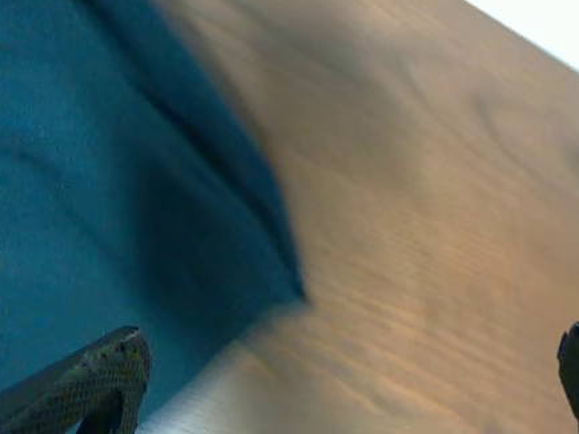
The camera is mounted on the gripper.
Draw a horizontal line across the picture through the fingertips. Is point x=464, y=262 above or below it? Point x=464, y=262 appears above the fingertips in the picture.
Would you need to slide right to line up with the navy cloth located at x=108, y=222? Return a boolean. False
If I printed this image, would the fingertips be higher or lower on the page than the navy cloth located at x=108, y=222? In the image, the fingertips appear lower than the navy cloth located at x=108, y=222.
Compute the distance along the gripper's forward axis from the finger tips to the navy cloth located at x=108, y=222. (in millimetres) Estimated 138 mm.
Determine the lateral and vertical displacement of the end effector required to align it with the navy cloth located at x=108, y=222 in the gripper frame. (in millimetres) You'd move 138 mm to the left and 47 mm down.
